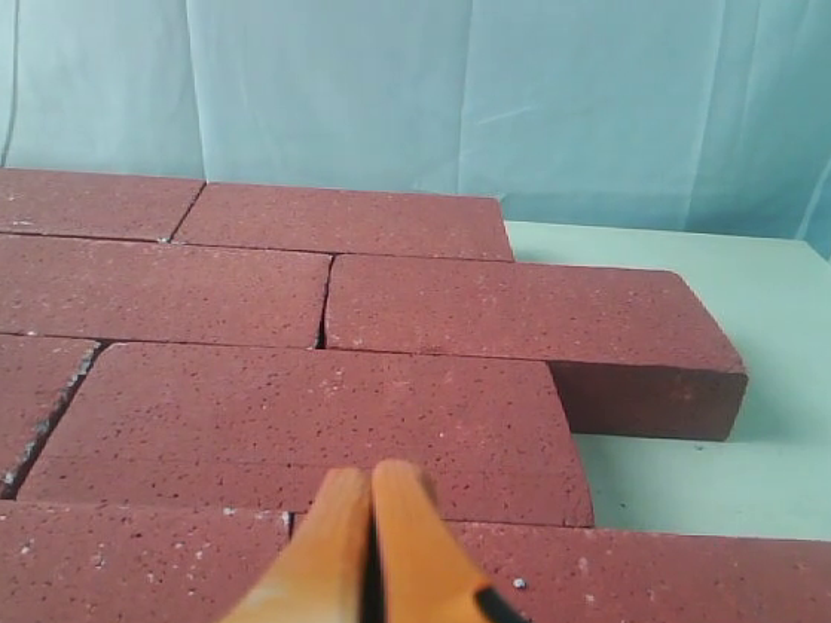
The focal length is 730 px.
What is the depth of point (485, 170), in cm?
70.3
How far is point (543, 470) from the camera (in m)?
0.328
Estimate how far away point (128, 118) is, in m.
0.703
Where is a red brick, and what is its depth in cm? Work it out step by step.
Position in the image: (234, 214)
Edge pixels: (190, 213), (505, 230)
Size in the image = sqrt((505 - 190)^2 + (230 - 213)^2) = 315 px
True size: about 23.4 cm
Distance = focal length * true size / size in the image = 730 * 23.4 / 315 = 54.2 cm
